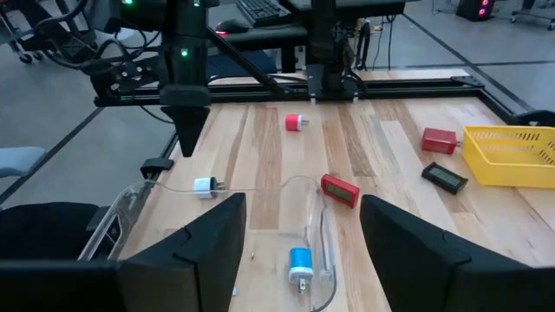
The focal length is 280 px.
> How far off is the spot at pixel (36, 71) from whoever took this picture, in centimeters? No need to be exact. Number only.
343
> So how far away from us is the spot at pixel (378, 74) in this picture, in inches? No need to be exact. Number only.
33
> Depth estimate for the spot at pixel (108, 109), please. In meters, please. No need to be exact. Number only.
2.57
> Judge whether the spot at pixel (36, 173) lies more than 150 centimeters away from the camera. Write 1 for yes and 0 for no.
1
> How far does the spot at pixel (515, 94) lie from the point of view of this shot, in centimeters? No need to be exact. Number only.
252
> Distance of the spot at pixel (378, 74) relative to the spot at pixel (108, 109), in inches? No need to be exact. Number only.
100
